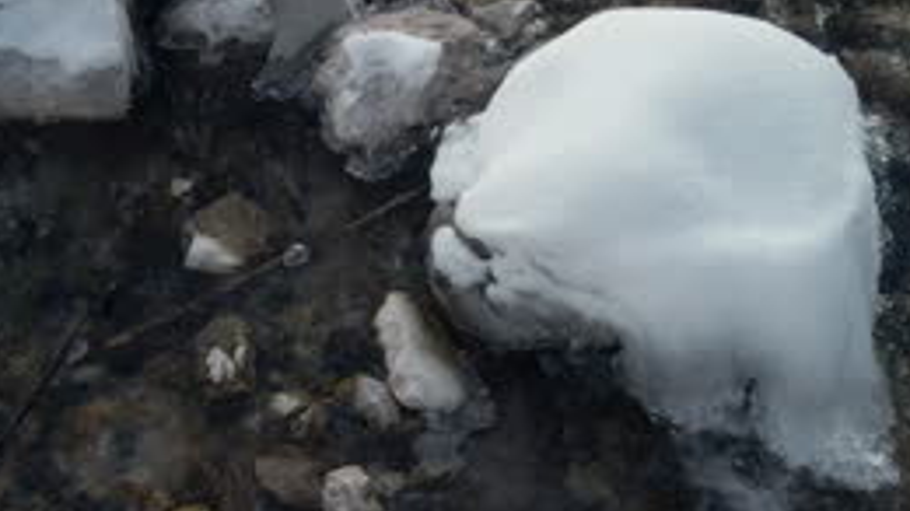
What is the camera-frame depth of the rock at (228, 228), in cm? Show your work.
Edge pixels: (183, 233), (272, 233)
Real span parallel to the image plane ≈ 19.7 cm
Apparent span = 272 − 183 = 89 px
Focal length ≈ 1520 px
Depth = focal length × real span / apparent span = 1520 × 19.7 / 89 = 336.4 cm
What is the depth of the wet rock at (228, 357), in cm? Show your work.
Edge pixels: (226, 314), (226, 391)
Real span parallel to the image plane ≈ 16.1 cm
Apparent span = 391 − 314 = 77 px
Depth = focal length × real span / apparent span = 1520 × 16.1 / 77 = 317.8 cm
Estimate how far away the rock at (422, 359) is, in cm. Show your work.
Edge pixels: (382, 299), (463, 406)
Real span parallel to the image plane ≈ 27.2 cm
Apparent span = √((463 − 382)² + (406 − 299)²) = 134 px
Depth = focal length × real span / apparent span = 1520 × 27.2 / 134 = 308.5 cm
